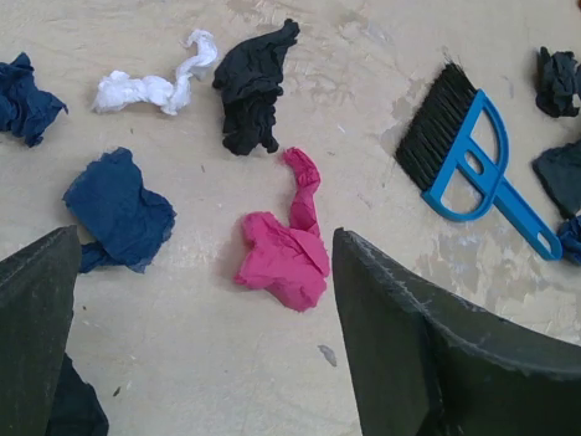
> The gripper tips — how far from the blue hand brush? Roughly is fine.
25 cm
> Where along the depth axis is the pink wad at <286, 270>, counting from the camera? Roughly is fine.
26 cm
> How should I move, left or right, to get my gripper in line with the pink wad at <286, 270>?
right
